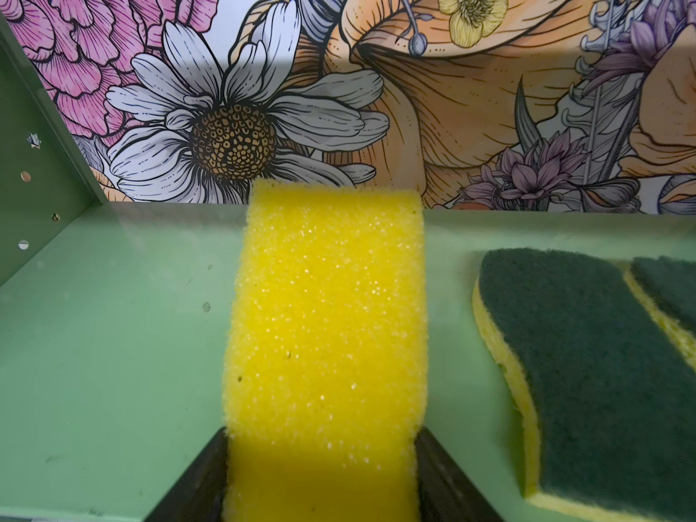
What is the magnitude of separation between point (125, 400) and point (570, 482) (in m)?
0.173

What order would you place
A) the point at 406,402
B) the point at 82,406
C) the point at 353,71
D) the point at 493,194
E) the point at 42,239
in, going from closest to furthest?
1. the point at 406,402
2. the point at 82,406
3. the point at 42,239
4. the point at 353,71
5. the point at 493,194

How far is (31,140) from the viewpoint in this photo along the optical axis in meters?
0.182

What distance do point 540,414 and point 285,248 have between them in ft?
0.361

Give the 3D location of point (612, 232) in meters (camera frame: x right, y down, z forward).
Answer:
(0.189, -0.019, 0.230)

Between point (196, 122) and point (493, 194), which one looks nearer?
point (196, 122)

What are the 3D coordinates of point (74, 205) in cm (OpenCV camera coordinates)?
(-21.4, -4.1, 21.3)

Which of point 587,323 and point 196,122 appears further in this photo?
point 196,122

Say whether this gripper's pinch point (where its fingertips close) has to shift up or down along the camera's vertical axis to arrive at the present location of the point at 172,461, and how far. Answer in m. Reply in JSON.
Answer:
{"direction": "down", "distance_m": 0.019}

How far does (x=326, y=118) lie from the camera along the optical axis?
308mm

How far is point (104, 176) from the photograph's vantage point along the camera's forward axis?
0.357 metres

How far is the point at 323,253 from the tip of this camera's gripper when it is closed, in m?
0.059

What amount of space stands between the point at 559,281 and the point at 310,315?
0.426 feet

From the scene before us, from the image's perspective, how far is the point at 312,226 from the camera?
0.107 m

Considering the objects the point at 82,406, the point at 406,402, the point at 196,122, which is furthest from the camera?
the point at 196,122

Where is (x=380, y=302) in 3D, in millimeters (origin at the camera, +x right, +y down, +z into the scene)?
(11, 14, 99)

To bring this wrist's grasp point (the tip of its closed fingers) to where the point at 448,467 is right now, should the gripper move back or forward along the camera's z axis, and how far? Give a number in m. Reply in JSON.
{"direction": "back", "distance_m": 0.017}

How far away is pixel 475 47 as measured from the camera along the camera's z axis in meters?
0.271

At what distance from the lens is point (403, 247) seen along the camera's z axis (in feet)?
0.351

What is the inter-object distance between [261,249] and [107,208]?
210 mm

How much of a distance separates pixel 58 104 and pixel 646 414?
515 mm

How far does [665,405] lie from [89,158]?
52.0cm

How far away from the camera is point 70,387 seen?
12.2 cm

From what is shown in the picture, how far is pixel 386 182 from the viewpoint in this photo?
35.0 centimetres

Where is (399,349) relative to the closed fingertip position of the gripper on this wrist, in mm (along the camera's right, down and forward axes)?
(26, -28, 3)

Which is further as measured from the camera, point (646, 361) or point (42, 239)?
point (42, 239)

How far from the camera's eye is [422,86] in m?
0.290
